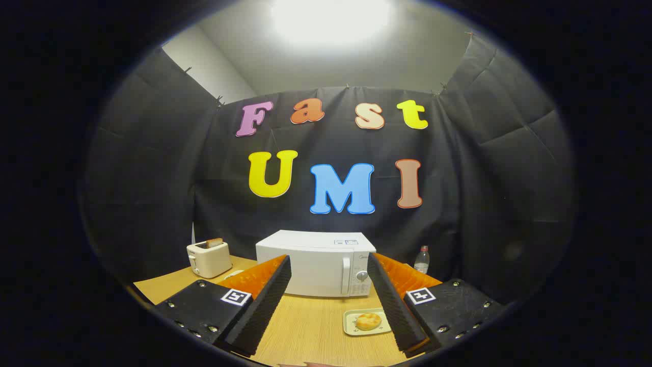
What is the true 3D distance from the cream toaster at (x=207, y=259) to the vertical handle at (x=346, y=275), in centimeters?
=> 55.9 cm
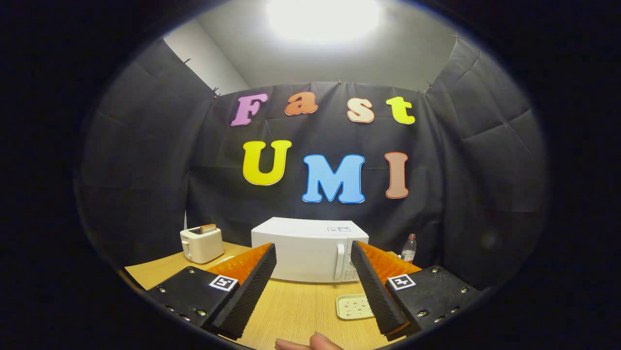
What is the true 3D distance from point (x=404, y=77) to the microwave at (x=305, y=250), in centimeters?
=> 274.0 cm
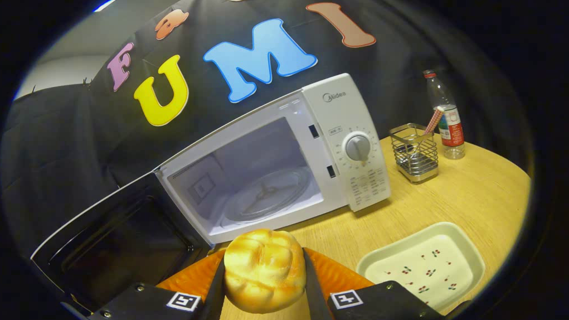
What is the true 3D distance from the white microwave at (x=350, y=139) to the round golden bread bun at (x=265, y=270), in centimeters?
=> 20.7 cm
